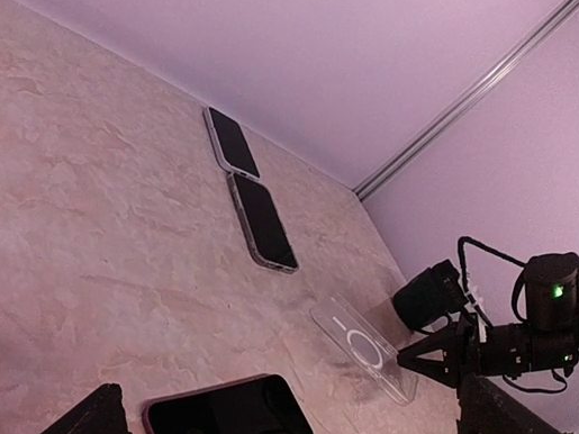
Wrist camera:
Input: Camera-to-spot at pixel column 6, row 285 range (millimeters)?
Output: 207 mm
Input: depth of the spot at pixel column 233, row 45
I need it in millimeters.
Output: 628 mm
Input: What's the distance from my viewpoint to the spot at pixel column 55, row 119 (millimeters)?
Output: 339 mm
